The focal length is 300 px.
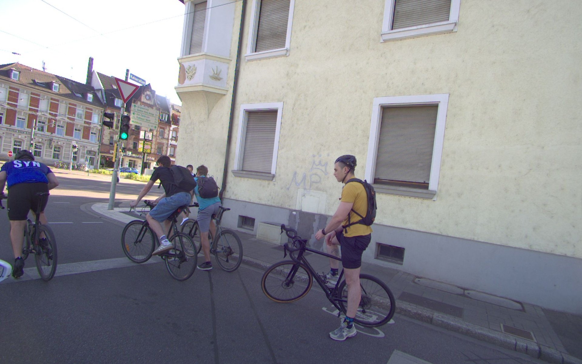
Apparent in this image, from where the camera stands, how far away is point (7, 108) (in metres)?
43.3

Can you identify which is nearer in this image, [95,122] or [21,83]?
[21,83]

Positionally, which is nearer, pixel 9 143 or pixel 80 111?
pixel 9 143

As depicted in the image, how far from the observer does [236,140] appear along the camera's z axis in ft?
29.3

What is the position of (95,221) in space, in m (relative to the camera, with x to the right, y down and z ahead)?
(-5.34, 0.81, 8.13)

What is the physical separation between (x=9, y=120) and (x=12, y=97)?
3.31 m

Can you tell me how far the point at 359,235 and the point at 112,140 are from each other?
2544 inches

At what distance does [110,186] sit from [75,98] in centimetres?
4072

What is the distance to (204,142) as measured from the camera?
9.63m

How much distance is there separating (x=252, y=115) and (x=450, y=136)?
531cm

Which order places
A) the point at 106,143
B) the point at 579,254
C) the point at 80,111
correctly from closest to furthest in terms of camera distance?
1. the point at 579,254
2. the point at 80,111
3. the point at 106,143

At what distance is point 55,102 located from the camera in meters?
48.2

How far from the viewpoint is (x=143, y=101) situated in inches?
2359

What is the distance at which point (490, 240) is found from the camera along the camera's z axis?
5567 millimetres

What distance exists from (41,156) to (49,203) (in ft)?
187

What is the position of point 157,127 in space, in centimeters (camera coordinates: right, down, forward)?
(-494, -223, 1098)

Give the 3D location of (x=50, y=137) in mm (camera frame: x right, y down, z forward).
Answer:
(-38818, -8182, 47985)

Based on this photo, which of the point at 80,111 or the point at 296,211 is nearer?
the point at 296,211

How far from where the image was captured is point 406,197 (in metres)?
6.36

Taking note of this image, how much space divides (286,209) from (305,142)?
5.77 feet

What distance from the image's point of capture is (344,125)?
719 cm

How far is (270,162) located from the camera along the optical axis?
8.44 m

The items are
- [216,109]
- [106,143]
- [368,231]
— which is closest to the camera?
[368,231]
